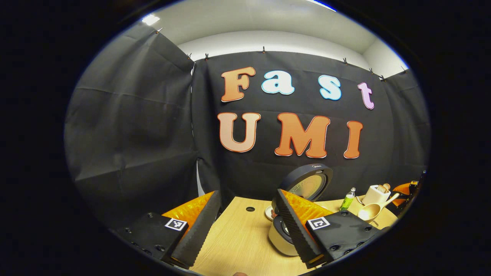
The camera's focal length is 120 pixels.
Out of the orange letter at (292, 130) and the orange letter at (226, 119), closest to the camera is the orange letter at (292, 130).
